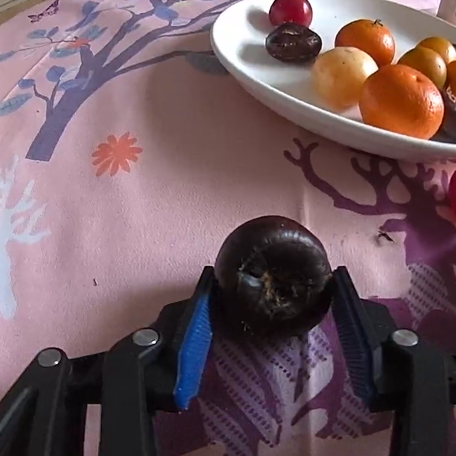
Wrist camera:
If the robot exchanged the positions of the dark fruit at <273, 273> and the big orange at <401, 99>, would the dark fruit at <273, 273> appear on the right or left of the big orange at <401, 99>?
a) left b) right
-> b
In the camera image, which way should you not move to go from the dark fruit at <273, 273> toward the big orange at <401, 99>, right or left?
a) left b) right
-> a
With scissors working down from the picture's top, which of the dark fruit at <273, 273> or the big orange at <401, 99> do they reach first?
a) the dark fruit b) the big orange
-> b
